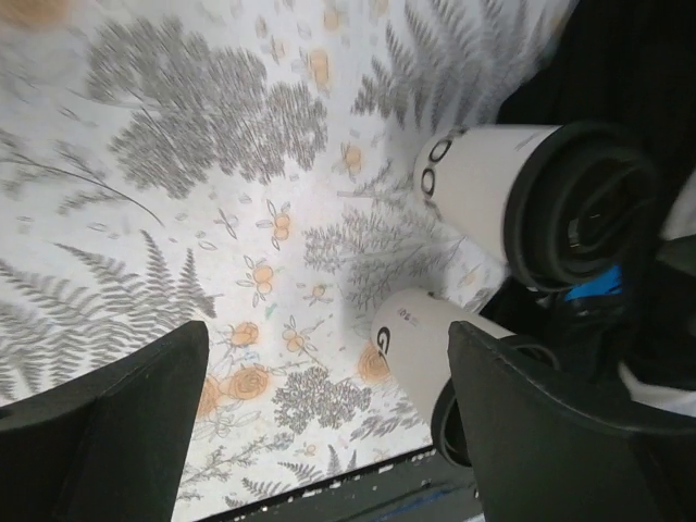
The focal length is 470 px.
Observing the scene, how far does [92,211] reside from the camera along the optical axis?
246 mm

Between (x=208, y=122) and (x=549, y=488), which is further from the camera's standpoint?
(x=208, y=122)

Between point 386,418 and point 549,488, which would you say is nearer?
point 549,488

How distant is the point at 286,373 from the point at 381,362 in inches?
3.14

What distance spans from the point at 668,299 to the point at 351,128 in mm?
306

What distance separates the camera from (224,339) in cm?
30.7

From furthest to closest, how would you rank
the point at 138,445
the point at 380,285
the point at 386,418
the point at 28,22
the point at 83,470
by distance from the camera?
the point at 386,418, the point at 380,285, the point at 28,22, the point at 138,445, the point at 83,470

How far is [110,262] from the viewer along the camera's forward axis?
0.259 m

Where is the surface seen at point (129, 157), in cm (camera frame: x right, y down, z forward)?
(-11.6, -5.5, 24.5)

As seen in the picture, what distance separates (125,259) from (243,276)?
70 millimetres

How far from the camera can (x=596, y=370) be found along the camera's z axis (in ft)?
1.199

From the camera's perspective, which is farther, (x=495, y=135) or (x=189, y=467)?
(x=189, y=467)

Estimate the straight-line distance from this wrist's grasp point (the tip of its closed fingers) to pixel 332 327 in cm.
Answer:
19.4

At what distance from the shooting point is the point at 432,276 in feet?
1.198

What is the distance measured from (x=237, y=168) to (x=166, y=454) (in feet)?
0.625

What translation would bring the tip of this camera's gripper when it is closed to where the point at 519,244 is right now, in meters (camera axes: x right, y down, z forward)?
(0.089, -0.029, 0.081)

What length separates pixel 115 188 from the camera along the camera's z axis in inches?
9.73

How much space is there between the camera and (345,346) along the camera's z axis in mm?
352

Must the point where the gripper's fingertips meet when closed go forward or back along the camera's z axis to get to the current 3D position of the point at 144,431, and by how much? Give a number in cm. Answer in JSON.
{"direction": "back", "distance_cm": 5.1}

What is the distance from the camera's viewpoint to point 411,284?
35.9 cm

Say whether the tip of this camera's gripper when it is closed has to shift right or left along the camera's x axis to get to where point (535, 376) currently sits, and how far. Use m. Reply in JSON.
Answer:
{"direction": "right", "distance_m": 0.044}

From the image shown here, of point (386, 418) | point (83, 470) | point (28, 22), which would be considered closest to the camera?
point (83, 470)

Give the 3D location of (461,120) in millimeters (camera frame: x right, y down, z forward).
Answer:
(79, -97, 326)

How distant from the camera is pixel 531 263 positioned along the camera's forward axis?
0.234m

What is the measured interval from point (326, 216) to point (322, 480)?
0.762 feet

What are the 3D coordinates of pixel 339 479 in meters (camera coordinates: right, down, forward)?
(-0.007, 0.189, 0.403)

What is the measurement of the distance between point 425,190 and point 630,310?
20.8 centimetres
